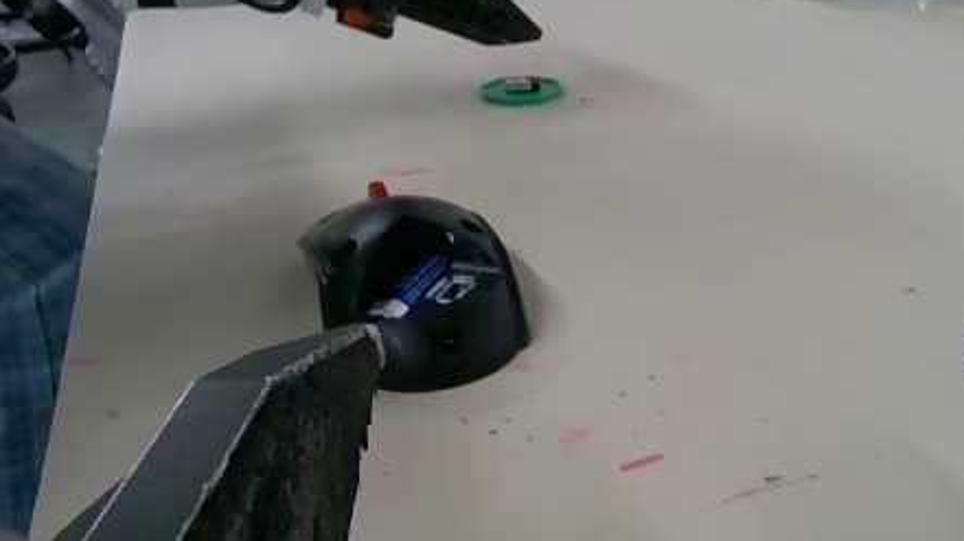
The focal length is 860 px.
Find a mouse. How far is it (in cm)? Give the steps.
Pixel: (415, 268)
Opposite edges: (322, 314), (509, 258)
Apparent size = √((509 - 322)² + (314 - 258)²) = 195 px
Actual size ≈ 5.8 cm
Depth = focal length × actual size / apparent size = 860 × 5.8 / 195 = 25.6 cm
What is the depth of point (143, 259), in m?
0.320
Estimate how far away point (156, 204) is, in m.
0.355
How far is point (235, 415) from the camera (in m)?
0.069
